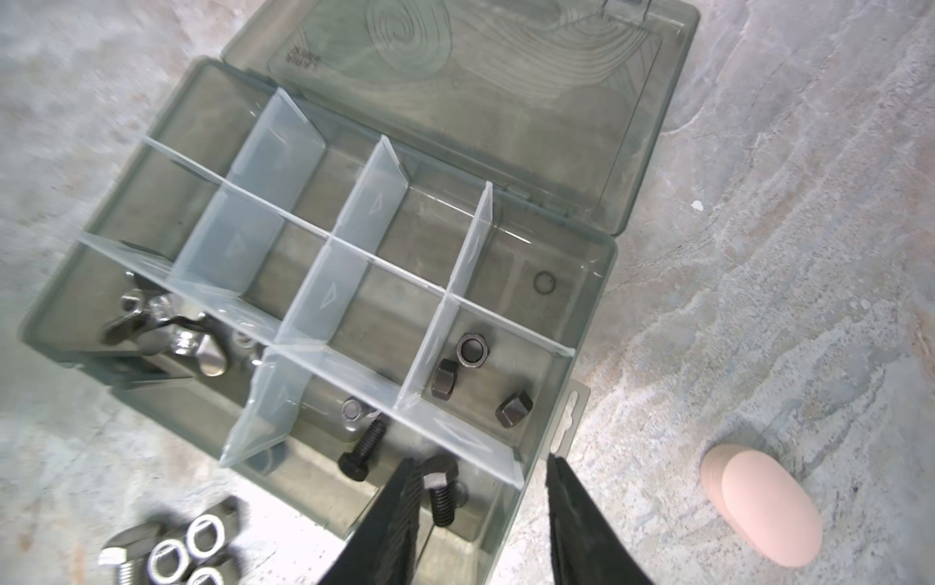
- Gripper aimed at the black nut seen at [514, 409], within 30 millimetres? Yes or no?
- no
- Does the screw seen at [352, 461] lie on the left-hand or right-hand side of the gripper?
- left
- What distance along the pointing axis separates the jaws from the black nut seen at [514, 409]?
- 84 millimetres
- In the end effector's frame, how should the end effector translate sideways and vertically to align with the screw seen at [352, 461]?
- left 76 millimetres; down 92 millimetres
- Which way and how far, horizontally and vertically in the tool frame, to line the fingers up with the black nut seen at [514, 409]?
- right 23 millimetres; down 62 millimetres
